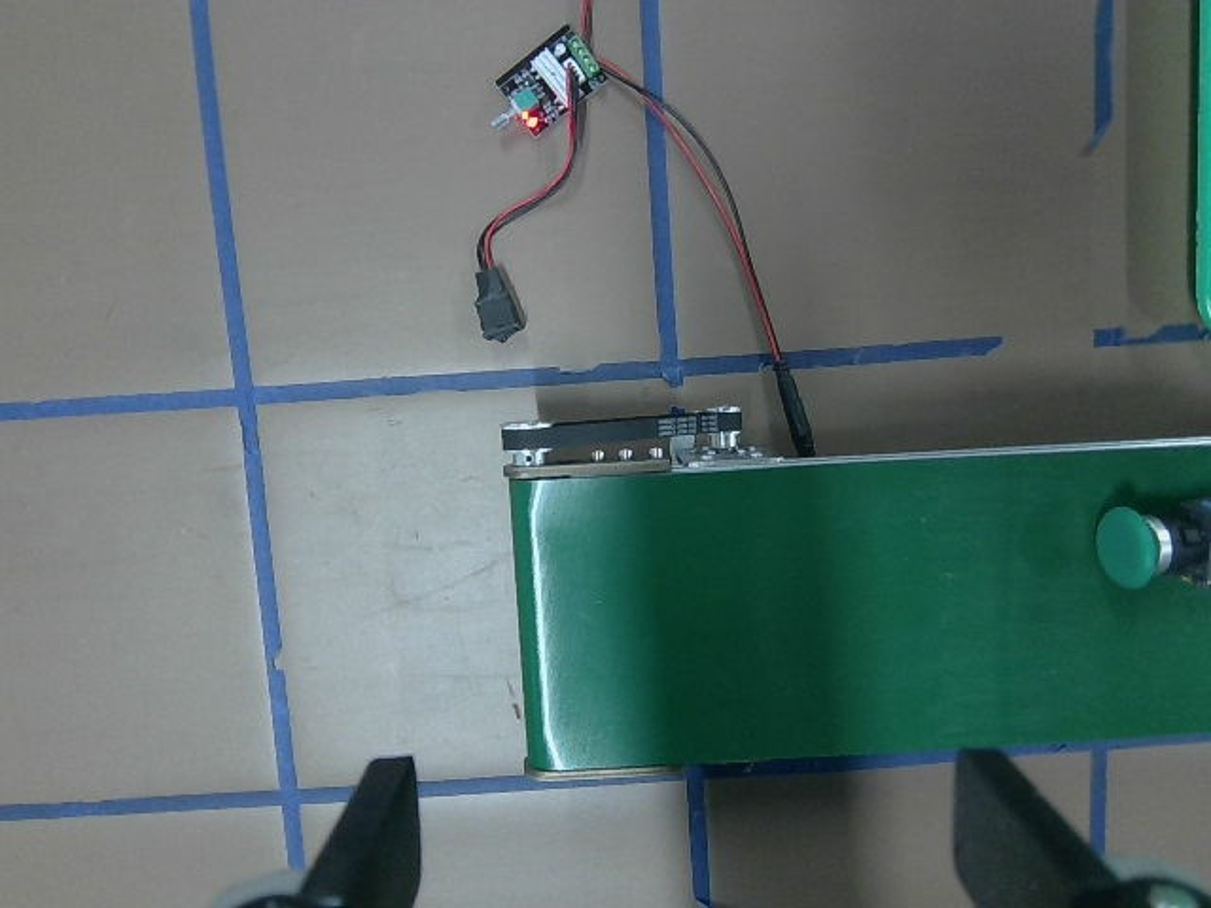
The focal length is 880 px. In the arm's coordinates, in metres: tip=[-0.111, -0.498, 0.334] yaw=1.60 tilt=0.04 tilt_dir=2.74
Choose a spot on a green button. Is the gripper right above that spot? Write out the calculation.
Green button: pixel (1128, 547)
Where the gripper would land: (632, 531)
Gap right in the picture ≈ 0.237 m
Gap up in the picture ≈ -0.012 m
Picture right, in the arm's axes = (cos(yaw), sin(yaw)) = (cos(1.60), sin(1.60)) = (-0.029, 1.000)
Picture up, in the arm's axes = (-sin(yaw), cos(yaw)) = (-1.000, -0.029)
Move = gap right × picture right + gap up × picture up = 0.237 × (-0.029, 1.000) + (-0.012) × (-1.000, -0.029) = (0.005, 0.237) m
Goal = tip + move = (-0.111, -0.498) + (0.005, 0.237) = (-0.106, -0.261) m
Length of the move = √(0.005² + 0.237²) = 0.237 m
Lined up (within 0.02 m)? 0.237 ≥ 0.02, so no
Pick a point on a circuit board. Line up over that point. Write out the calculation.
Circuit board: pixel (536, 84)
Where the gripper would land: (632, 531)
Gap right in the picture ≈ -0.044 m
Gap up in the picture ≈ 0.232 m
Picture right, in the arm's axes = (cos(yaw), sin(yaw)) = (cos(1.60), sin(1.60)) = (-0.029, 1.000)
Picture up, in the arm's axes = (-sin(yaw), cos(yaw)) = (-1.000, -0.029)
Move = gap right × picture right + gap up × picture up = -0.044 × (-0.029, 1.000) + 0.232 × (-1.000, -0.029) = (-0.231, -0.051) m
Goal = tip + move = (-0.111, -0.498) + (-0.231, -0.051) = (-0.342, -0.549) m
Length of the move = √((-0.231)² + (-0.051)²) = 0.237 m
Lined up already (within 0.02 m)? 0.237 ≥ 0.02, so no
